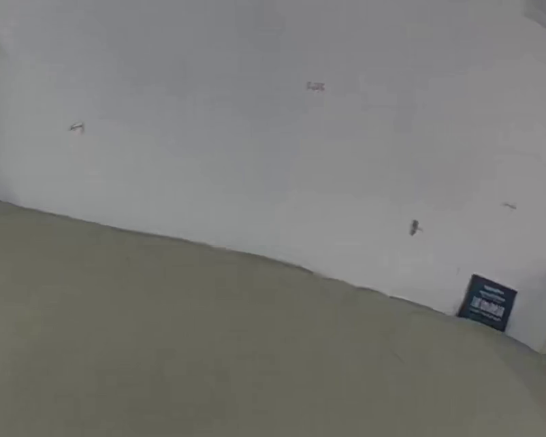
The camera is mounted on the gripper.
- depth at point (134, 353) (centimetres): 42.7
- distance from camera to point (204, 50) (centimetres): 100.1
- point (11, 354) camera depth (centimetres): 34.6
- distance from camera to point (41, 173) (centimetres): 106.3
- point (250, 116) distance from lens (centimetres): 102.6
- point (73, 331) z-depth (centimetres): 43.5
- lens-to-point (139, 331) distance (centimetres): 48.2
